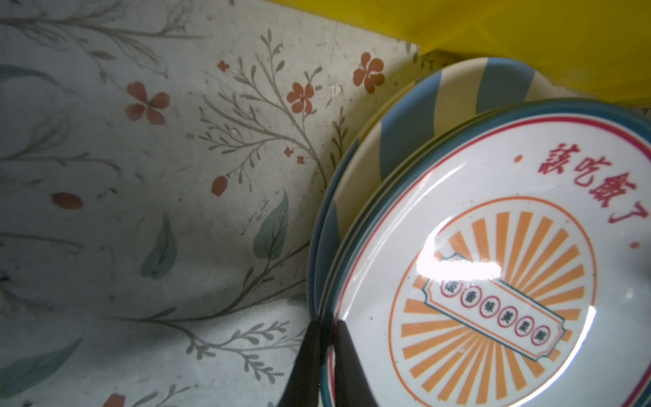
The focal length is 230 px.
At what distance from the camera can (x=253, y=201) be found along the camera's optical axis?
10.3 cm

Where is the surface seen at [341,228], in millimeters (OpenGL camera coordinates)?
(7, -10, -103)

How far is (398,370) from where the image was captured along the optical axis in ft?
0.391

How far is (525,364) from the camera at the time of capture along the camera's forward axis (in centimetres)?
13.9

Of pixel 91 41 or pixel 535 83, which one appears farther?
pixel 535 83

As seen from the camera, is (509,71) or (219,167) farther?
(509,71)

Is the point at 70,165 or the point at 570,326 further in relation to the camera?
the point at 570,326

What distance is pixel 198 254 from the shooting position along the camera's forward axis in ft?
0.325

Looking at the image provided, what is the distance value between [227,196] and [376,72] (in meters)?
0.088

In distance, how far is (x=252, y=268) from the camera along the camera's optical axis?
10.8 centimetres

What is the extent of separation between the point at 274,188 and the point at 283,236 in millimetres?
22

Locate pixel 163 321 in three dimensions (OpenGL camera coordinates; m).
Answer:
(-0.071, -0.048, -0.099)

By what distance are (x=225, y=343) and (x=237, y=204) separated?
6.5 centimetres

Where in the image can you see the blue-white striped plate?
(405, 130)

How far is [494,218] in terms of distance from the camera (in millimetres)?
111

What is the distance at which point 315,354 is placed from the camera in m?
0.074

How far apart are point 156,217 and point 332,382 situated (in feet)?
0.304

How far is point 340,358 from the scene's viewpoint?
0.073m
